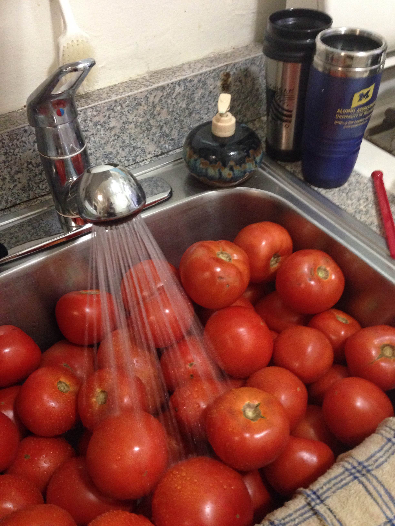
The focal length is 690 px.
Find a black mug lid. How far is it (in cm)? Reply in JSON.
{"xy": [294, 33], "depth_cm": 78.6}
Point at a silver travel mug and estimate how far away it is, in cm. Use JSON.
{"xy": [288, 76], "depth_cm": 80.7}
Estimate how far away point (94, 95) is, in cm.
82.2
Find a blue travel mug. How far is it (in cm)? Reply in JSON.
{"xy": [339, 103], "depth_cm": 75.2}
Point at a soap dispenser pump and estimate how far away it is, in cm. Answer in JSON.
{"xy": [222, 149], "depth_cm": 80.6}
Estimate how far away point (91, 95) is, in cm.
82.1
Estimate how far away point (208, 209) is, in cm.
85.4
